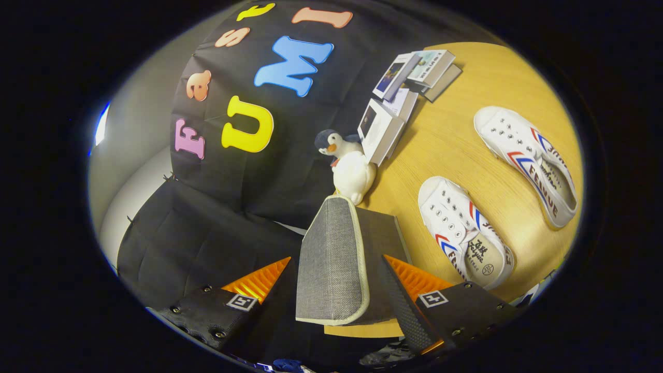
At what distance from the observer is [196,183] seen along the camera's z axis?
937mm

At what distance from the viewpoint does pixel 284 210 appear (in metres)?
1.110

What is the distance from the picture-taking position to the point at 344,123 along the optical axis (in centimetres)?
75.4

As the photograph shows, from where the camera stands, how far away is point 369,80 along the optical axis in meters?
0.598

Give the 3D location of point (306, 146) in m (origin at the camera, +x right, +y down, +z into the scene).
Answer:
(-0.151, -0.276, 0.834)

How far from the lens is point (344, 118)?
2.426 feet

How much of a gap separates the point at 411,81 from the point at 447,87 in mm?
127

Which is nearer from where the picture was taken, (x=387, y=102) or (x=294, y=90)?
(x=387, y=102)

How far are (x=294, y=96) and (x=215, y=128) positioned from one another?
51.0cm

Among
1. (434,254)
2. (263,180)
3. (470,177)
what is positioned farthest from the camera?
(263,180)

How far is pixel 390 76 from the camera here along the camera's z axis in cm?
42.4

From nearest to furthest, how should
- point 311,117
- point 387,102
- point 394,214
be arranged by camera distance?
point 394,214, point 387,102, point 311,117

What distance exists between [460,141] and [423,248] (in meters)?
0.248

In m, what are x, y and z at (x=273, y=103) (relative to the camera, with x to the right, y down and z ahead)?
(-0.306, -0.496, 0.676)

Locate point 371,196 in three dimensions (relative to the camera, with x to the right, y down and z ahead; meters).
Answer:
(0.110, 0.012, 0.529)

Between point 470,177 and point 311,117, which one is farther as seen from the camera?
point 311,117

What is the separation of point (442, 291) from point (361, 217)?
0.243 meters

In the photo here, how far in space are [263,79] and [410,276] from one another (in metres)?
0.932

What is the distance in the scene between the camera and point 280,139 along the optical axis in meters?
0.804

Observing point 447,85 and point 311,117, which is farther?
point 311,117

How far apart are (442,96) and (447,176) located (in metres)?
0.261

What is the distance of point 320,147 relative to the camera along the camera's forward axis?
590 millimetres

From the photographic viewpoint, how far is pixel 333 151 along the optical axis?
596mm
